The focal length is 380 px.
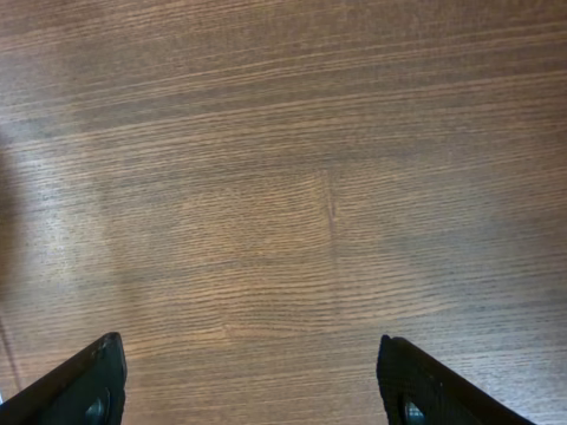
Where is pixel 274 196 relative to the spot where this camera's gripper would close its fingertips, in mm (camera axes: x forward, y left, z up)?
(147, 0, 45)

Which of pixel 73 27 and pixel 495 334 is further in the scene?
pixel 495 334

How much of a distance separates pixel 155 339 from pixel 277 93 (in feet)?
0.578

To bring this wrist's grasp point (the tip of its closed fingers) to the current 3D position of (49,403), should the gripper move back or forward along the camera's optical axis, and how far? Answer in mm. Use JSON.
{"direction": "back", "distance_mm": 36}

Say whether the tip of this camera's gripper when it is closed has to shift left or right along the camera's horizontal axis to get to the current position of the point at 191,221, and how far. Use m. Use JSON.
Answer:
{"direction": "left", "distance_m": 0.053}

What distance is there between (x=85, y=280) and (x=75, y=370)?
0.196 metres

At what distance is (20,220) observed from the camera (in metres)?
0.238

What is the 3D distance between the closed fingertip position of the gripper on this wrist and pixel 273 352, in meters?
0.164

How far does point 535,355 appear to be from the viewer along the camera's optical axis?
254 millimetres

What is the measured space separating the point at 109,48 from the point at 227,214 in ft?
0.417

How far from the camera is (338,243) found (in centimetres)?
24.5

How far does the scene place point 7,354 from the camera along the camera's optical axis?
0.245 m

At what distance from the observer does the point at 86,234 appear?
0.788 feet

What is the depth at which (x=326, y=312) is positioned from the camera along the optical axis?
24.8 cm

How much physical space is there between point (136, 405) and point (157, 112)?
193 mm

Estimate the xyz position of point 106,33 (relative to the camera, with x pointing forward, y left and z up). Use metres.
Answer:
(0.231, 0.110, 0.112)

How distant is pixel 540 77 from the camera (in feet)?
0.789

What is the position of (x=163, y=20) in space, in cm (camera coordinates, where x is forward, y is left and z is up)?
(23.1, 7.4, 11.9)

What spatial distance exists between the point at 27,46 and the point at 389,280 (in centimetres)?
27.2

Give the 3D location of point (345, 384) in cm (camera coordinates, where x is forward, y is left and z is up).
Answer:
(25.2, -4.0, -11.2)

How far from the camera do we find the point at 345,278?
246 millimetres

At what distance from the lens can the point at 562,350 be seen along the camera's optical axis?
254 mm

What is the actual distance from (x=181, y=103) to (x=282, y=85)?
0.064m
